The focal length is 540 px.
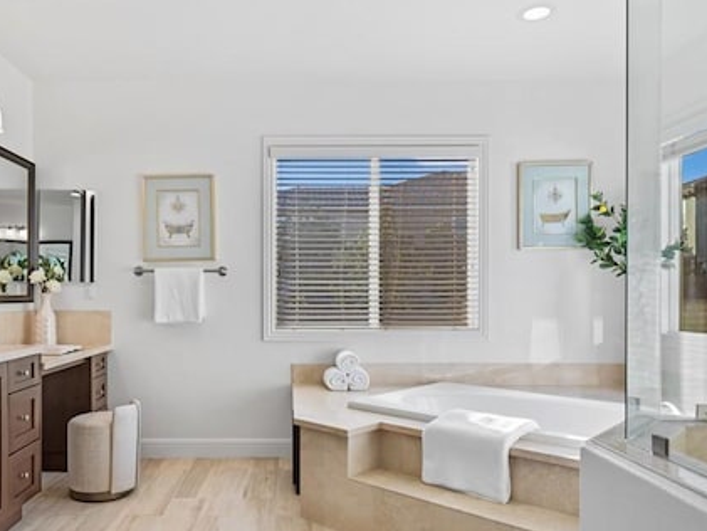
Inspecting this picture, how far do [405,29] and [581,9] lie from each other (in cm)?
88

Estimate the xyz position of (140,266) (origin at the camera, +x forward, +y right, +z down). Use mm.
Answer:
(3564, -1455, 6)

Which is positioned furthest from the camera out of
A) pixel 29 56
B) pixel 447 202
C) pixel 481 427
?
pixel 447 202

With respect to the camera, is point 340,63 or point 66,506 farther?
point 340,63

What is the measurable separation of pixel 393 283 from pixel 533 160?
1258 mm

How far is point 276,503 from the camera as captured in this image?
2.79 metres

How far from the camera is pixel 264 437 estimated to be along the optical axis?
3.60m

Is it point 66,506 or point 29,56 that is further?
point 29,56

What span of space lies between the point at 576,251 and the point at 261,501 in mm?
2660

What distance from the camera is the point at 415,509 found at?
7.49 feet

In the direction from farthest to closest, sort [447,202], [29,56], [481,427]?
[447,202]
[29,56]
[481,427]

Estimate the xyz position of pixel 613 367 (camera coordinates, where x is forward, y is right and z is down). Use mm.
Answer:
(3890, 1745, 700)

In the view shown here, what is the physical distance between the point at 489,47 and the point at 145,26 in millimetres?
1981

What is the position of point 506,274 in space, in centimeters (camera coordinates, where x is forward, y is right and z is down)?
(388, 103, 7)

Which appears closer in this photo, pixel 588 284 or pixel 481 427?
pixel 481 427

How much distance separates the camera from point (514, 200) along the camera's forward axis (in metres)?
3.91

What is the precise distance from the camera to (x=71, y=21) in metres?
2.81

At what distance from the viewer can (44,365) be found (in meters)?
2.64

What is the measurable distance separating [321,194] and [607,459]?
2955 millimetres

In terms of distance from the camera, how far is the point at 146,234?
3579 mm

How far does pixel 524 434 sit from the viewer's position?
235 centimetres

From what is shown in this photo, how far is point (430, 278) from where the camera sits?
3839mm

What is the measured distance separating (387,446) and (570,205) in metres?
2.23
